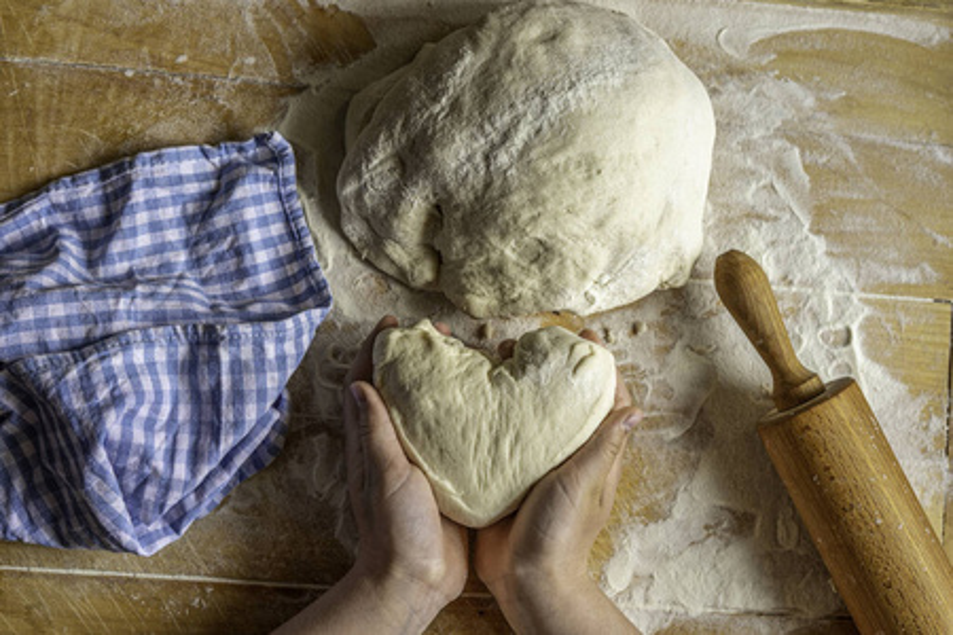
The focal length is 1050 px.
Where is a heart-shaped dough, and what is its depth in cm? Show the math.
Location: (490, 411)
Edges: (392, 418), (610, 405)
Size in pixels = √((610 - 392)² + (418 - 405)²) = 218 px
Actual size ≈ 11.7 cm
Distance = focal length · actual size / size in pixels = 1050 · 11.7 / 218 = 56.4 cm
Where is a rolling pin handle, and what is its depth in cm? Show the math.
Location: (765, 327)
Edges: (725, 252), (803, 403)
Size in pixels = √((803 - 725)² + (403 - 252)²) = 170 px
Actual size ≈ 9.6 cm
Distance = focal length · actual size / size in pixels = 1050 · 9.6 / 170 = 59.3 cm
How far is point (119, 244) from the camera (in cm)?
60.7
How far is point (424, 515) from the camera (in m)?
0.567
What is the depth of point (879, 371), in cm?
64.8
